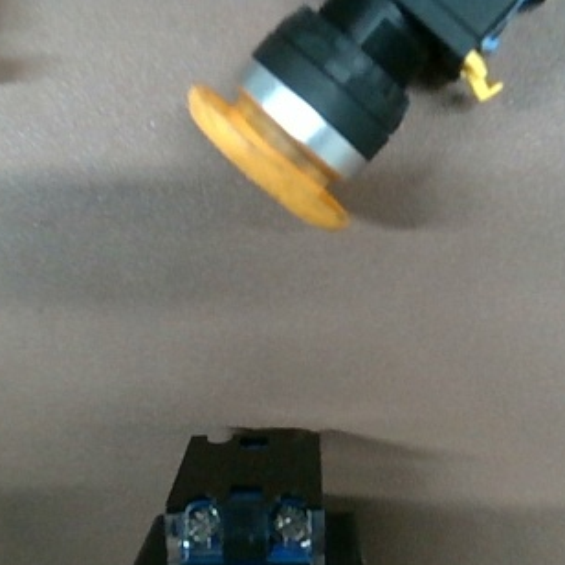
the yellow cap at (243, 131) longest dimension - 4 cm
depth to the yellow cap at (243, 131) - 12 cm
